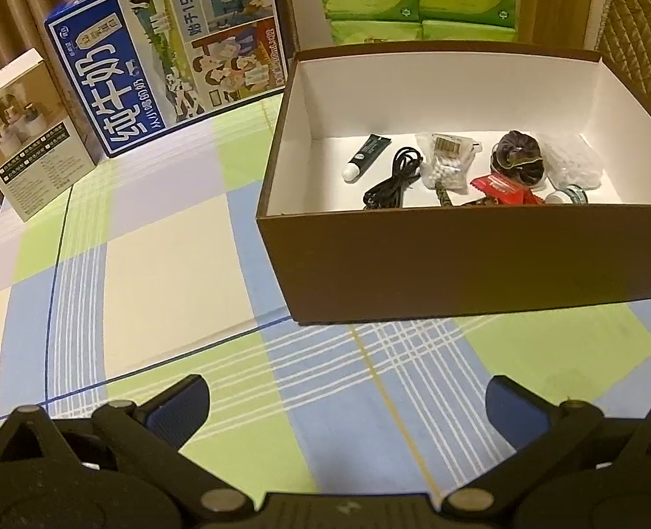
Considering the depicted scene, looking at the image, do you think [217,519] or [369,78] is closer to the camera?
[217,519]

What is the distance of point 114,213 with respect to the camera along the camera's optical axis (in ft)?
1.502

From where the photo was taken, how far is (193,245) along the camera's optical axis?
0.407 metres

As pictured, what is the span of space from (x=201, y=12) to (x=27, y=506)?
529 mm

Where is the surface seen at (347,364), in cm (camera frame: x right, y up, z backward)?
(1.6, -7.5, -31.1)

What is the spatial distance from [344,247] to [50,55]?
44.4 centimetres

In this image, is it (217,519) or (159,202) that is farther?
(159,202)

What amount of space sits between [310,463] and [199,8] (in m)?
0.497

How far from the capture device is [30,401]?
12.44 inches

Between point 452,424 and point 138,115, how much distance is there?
20.32 inches

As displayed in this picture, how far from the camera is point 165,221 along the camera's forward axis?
0.435 m

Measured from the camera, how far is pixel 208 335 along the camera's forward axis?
1.126 feet

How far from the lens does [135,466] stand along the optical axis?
7.0 centimetres

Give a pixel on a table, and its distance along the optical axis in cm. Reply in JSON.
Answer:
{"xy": [141, 279], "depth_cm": 38.9}

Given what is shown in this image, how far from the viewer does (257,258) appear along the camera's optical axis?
38.6 cm

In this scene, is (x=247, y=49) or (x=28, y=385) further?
(x=247, y=49)

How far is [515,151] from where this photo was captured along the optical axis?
377 mm

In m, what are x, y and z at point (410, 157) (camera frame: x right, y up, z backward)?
(0.087, 0.112, -0.426)
